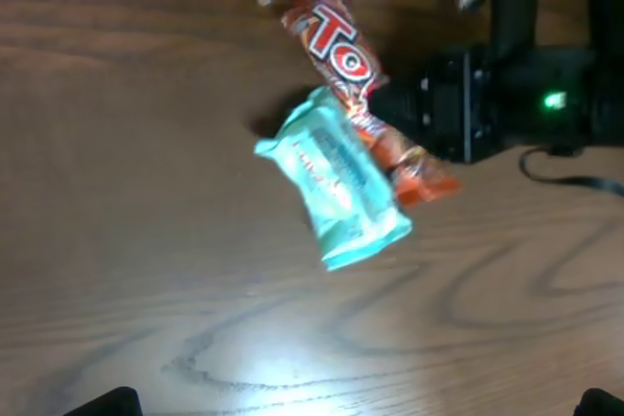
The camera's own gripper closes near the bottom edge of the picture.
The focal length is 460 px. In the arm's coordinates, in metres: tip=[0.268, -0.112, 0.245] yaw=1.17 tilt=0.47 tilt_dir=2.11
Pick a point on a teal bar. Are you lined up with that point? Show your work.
Teal bar: pixel (344, 179)
Going straight down, the gripper lands at: (256, 270)
Gap right in the image ≈ 0.056 m
Gap up in the image ≈ 0.066 m
Image right, in the arm's axes = (cos(yaw), sin(yaw)) = (cos(1.17), sin(1.17)) = (0.390, 0.921)
Image up, in the arm's axes = (-sin(yaw), cos(yaw)) = (-0.921, 0.390)
Move = gap right × image right + gap up × image up = 0.056 × (0.390, 0.921) + 0.066 × (-0.921, 0.390) = (-0.039, 0.077) m
New position = tip + move = (0.268, -0.112) + (-0.039, 0.077) = (0.229, -0.035) m
Length of the move = √((-0.039)² + 0.077²) = 0.086 m
Lined up (within 0.02 m)? 0.086 ≥ 0.02, so no
